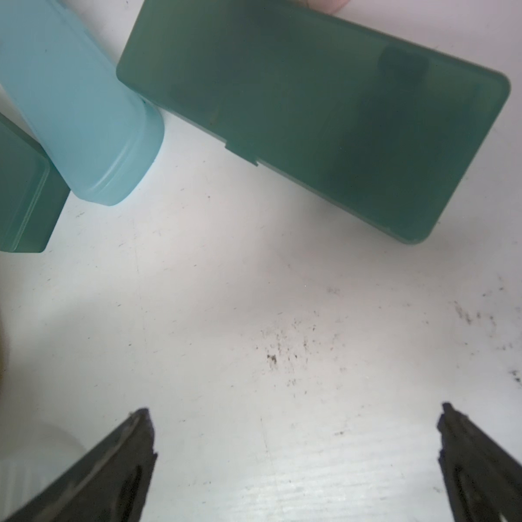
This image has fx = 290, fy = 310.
Relative to the jaws, the side-to-side position of the light blue case at column 66, row 105 is 15 centimetres left.
Relative to the jaws, the side-to-side position of the dark green case at column 314, row 118 is 1 centimetre right.
The axial distance from the jaws to the dark green case at column 314, row 118 is 8 centimetres.
